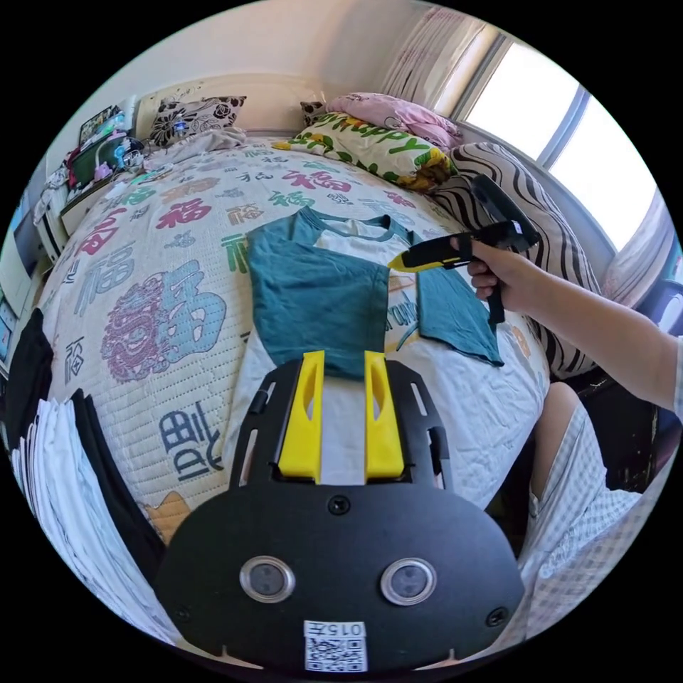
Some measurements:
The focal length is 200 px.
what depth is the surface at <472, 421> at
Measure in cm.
24.0 centimeters
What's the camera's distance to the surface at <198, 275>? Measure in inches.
8.9 inches
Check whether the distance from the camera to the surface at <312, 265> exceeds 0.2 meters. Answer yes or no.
yes
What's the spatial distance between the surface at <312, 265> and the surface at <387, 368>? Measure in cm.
22.9 centimeters
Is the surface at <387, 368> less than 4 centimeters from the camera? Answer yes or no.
no
